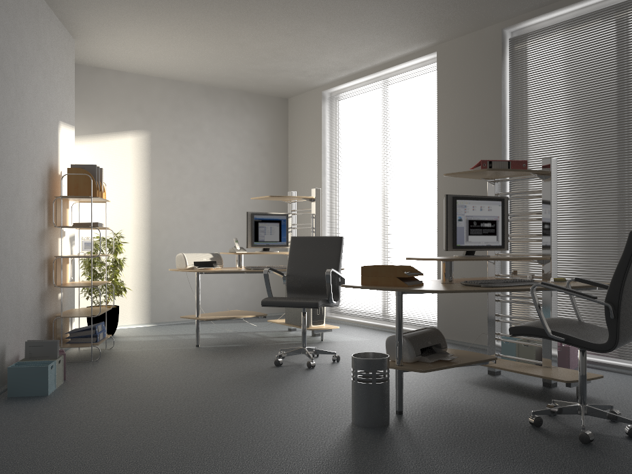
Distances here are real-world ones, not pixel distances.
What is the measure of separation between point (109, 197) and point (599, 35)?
17.2 ft

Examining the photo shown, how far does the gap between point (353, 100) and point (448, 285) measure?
14.5 ft

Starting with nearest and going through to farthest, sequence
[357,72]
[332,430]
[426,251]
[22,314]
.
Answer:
1. [332,430]
2. [22,314]
3. [426,251]
4. [357,72]

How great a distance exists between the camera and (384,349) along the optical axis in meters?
5.58

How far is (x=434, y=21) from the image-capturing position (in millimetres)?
5450

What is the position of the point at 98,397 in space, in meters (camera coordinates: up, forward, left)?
(-1.03, 3.88, 1.39)

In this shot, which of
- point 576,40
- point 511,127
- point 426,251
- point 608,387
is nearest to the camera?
point 608,387

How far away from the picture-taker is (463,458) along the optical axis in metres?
2.74

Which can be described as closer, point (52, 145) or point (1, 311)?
point (1, 311)

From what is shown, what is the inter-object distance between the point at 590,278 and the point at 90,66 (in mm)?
5657

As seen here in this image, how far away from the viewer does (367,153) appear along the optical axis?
23.3ft

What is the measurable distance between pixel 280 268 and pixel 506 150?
2376 mm

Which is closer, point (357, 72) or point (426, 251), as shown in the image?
point (426, 251)

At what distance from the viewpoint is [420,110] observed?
21.5 ft

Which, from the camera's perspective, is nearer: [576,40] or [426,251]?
[576,40]

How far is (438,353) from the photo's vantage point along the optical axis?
374 centimetres

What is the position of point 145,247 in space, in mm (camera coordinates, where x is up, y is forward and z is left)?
(-122, 7229, 2024)

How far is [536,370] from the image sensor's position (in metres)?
3.96

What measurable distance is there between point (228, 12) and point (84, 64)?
2.42m

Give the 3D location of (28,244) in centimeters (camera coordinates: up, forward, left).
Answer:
(-6, 463, 218)

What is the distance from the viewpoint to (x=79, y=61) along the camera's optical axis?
672cm

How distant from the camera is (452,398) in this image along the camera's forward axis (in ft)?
12.5

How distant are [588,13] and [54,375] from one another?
192 inches
